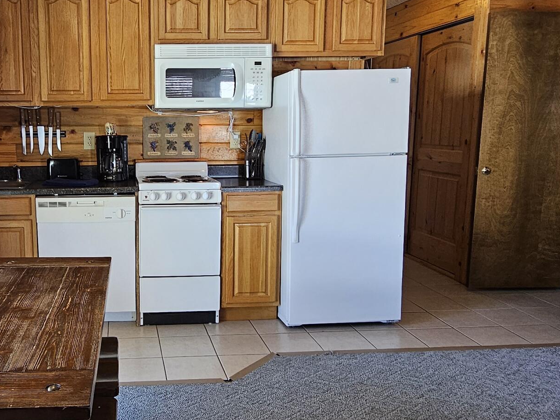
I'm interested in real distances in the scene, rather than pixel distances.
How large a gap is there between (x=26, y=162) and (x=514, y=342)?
133 inches

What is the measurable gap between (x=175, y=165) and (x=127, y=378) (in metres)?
1.67

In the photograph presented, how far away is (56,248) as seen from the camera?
10.0 feet

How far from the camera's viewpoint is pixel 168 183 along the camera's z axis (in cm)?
325

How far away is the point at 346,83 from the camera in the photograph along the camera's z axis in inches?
129

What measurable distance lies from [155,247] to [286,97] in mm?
1268

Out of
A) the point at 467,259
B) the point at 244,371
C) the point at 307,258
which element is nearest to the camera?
the point at 244,371

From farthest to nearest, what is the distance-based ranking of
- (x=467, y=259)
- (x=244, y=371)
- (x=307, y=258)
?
(x=467, y=259), (x=307, y=258), (x=244, y=371)

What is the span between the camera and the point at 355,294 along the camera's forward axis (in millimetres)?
3506

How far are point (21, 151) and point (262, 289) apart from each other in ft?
6.54

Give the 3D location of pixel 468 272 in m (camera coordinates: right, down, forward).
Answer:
(1.38, 0.50, 4.54)

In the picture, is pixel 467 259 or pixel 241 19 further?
pixel 467 259

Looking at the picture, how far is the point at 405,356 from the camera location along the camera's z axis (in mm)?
3142

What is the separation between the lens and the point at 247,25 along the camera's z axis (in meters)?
3.58

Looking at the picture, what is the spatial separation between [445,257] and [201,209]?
2566mm

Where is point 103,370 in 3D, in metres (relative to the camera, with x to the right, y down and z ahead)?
(-0.61, 0.54, 1.63)

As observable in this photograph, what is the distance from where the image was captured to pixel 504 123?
14.4 ft

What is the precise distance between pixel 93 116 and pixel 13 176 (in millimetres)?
741

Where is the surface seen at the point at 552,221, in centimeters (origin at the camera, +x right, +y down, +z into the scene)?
(197, 9, 459)

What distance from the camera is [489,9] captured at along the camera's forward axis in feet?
14.0

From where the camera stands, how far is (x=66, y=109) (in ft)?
11.5

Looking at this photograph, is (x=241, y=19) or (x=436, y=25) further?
(x=436, y=25)

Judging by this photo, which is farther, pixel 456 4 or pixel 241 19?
pixel 456 4
